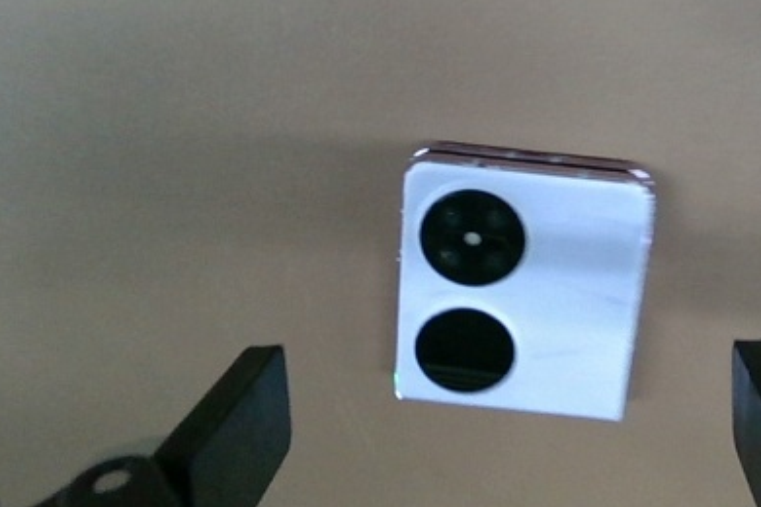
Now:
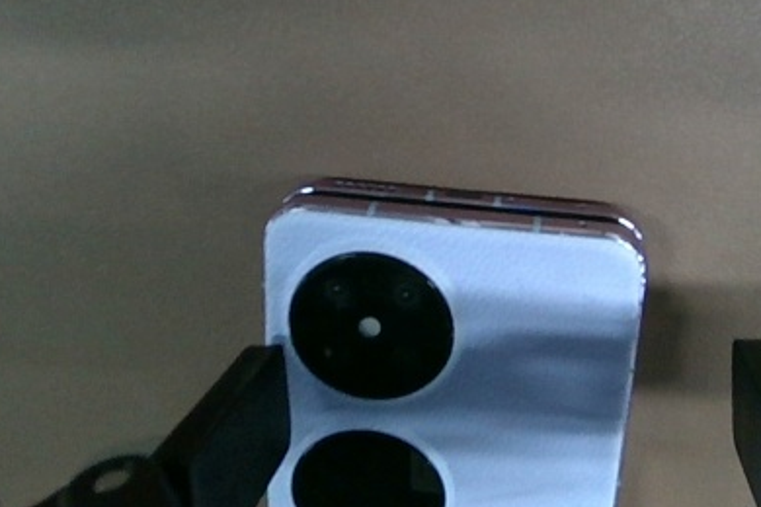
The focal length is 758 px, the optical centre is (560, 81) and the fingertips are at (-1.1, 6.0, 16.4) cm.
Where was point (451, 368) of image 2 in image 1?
[524, 267]
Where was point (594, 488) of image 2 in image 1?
[617, 350]
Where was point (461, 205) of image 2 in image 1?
[532, 161]
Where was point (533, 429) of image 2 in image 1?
[578, 310]
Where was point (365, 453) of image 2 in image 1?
[464, 322]
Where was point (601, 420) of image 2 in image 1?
[624, 305]
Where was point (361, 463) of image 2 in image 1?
[462, 328]
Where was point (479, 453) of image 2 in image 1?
[540, 324]
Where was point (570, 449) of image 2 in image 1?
[602, 323]
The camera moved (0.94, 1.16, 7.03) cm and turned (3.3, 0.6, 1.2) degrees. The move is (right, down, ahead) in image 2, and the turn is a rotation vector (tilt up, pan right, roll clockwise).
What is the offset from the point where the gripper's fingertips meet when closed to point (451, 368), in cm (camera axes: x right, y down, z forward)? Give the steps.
Match in image 1: (524, 267)
Lens distortion: small
Without the rotation = (524, 267) rotated by (-3.3, -0.6, -1.2) degrees = (520, 315)
Shift in x = 520 - 451 = 69 px
Pixels from centre = 520 - 560 = -40 px
Depth = (focal length * move right - pixels from centre * move ahead) / shift = (758 * 0.94 - (-40) * 7.03) / 69 = (712.52 - (-281.2)) / 69 = 993.72 / 69 = 14.4 cm
Right of the camera = (x - centre x) * depth / focal length = (451 - 560) * 14.4 / 758 = -2.1 cm
Down from the camera = (y - centre y) * depth / focal length = (368 - 81) * 14.4 / 758 = 5.5 cm
Offset = (right, down, depth) - fingertips = (-2.1, 5.5, 14.4) - (-1.1, 6.0, 16.4) = (-1.0, -0.5, -2.0) cm
Would closing now pinch that exact spot? yes
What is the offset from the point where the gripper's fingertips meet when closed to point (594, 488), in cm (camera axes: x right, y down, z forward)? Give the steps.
Match in image 1: (617, 350)
Lens distortion: small
Without the rotation = (617, 350) rotated by (-3.3, -0.6, -1.2) degrees = (616, 399)
Shift in y = 399 - 488 = -89 px
Pixels from centre = 399 - 81 = 318 px
Depth = (focal length * move down - pixels from centre * move ahead) / shift = (758 * 1.16 - 318 * 7.03) / (-89) = (879.28 - 2235.54) / (-89) = -1356.26 / (-89) = 15.2 cm
Right of the camera = (x - centre x) * depth / focal length = (594 - 560) * 15.2 / 758 = 0.7 cm
Down from the camera = (y - centre y) * depth / focal length = (488 - 81) * 15.2 / 758 = 8.2 cm
Offset = (right, down, depth) - fingertips = (0.7, 8.2, 15.2) - (-1.1, 6.0, 16.4) = (1.8, 2.2, -1.2) cm
Would closing now pinch that exact spot? no
